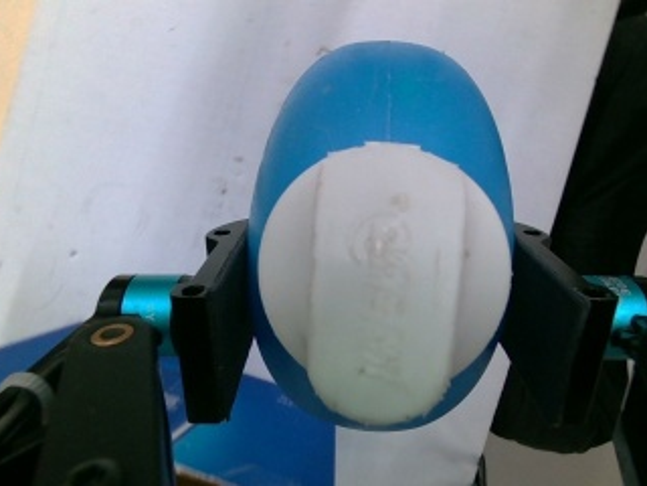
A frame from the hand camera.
From the camera, how far is the spot at pixel (51, 266), in metres? Number only.
0.404
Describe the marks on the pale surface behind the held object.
The pale surface has a few small dark specks and smudges scattered on it.
camera to the spot at pixel (229, 142) distance pls
Use metres. Number only.
0.397
How much distance separates the camera from the spot at pixel (100, 92), in metres? Number only.
0.399
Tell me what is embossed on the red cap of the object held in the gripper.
The cap is white, with raised lettering.
Give me the range from the camera to the blue bottle @ (381, 130). Use metres. Number only.
0.082
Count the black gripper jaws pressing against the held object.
Two black jaws.
